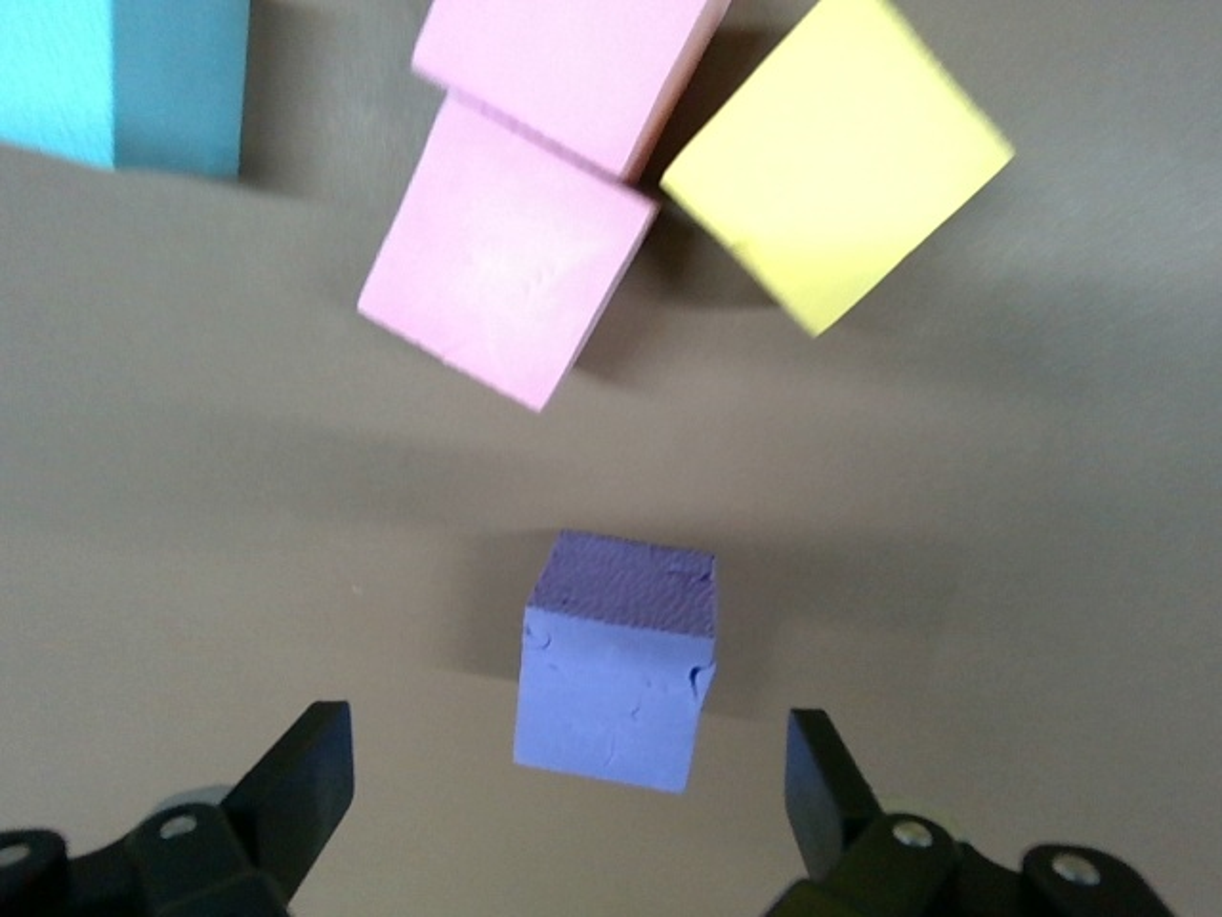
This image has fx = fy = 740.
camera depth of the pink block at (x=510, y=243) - 0.197 m.
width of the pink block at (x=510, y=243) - 0.059 m.
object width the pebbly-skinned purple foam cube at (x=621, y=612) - 0.061 m.
